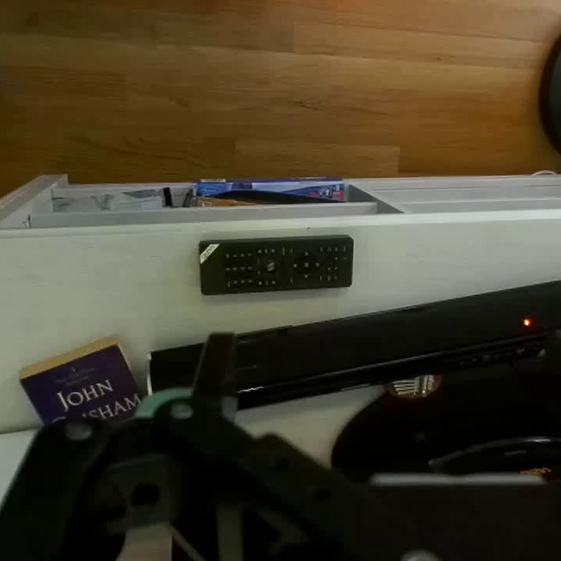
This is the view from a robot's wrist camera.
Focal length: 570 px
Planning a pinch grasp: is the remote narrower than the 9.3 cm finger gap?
yes

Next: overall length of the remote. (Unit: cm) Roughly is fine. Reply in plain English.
I'd guess 16 cm.

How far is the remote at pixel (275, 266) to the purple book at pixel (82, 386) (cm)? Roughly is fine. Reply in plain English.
Roughly 23 cm in a straight line.

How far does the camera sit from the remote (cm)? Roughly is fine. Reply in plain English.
About 58 cm.

